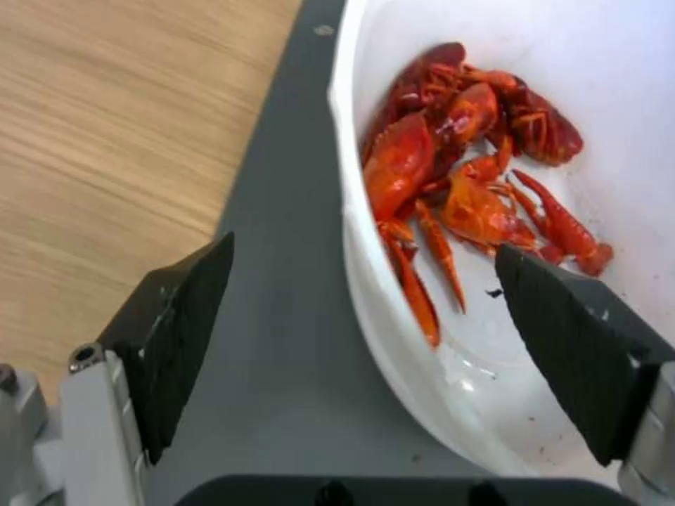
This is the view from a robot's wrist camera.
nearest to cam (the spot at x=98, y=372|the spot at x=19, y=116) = The spot at x=98, y=372
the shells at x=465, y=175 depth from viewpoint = 8.1 in
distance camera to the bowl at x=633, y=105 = 7.9 in
